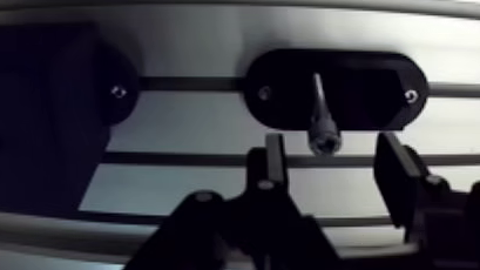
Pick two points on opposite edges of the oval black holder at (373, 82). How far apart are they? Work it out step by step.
Real size ≈ 10.4 cm
Edge pixels: (243, 89), (428, 89)
Size in pixels = 428 - 243 = 185 px
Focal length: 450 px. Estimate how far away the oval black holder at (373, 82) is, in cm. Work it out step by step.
Distance from the camera = focal length * real size / size in pixels = 450 * 10.4 / 185 = 25.3 cm
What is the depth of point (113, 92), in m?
0.240
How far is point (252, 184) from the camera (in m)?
0.140
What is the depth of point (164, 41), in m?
0.239
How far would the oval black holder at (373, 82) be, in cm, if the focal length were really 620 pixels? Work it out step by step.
Distance from the camera = focal length * real size / size in pixels = 620 * 10.4 / 185 = 34.9 cm
